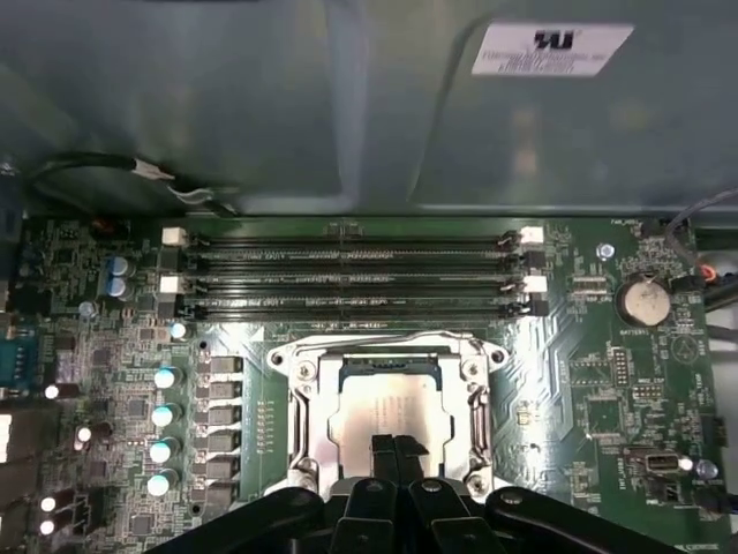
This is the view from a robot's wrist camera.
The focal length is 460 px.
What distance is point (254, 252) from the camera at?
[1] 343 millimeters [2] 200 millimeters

2

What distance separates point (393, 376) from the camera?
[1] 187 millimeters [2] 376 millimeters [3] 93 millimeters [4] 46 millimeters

1

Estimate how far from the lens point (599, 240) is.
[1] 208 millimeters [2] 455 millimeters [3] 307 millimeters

1

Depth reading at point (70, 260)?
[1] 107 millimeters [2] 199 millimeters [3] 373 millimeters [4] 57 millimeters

2

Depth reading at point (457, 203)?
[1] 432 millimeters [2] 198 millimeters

2

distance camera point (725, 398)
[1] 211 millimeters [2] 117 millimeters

1

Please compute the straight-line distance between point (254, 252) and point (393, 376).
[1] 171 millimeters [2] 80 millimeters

2

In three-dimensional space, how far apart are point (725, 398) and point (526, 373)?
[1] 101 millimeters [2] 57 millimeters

1

